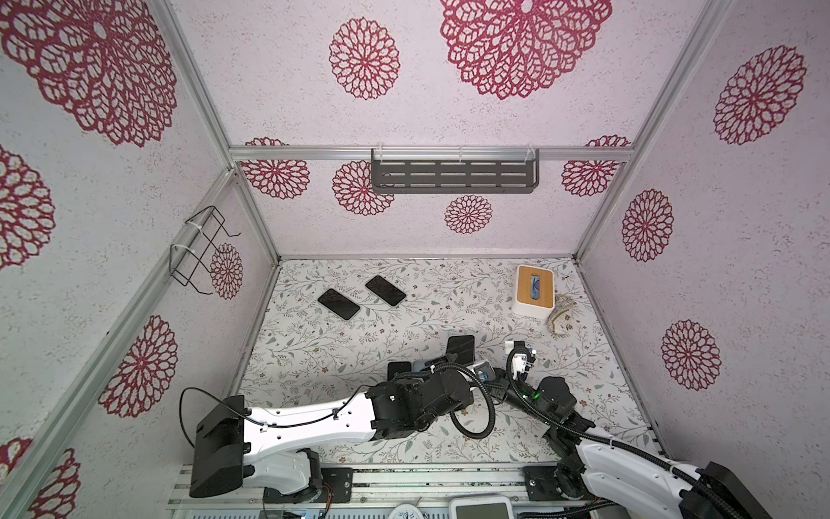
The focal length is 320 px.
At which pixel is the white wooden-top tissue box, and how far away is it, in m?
(534, 288), 1.107 m
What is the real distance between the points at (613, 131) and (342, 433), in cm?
104.3
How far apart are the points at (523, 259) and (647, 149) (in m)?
0.496
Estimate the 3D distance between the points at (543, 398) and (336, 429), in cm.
40.0
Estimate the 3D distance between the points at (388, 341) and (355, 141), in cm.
60.4
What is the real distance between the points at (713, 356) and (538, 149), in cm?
66.8
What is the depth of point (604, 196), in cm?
107.5
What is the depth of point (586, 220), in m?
1.159
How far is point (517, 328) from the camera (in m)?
1.043
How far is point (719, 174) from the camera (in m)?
0.718
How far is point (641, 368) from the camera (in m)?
0.966
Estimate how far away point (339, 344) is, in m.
1.005
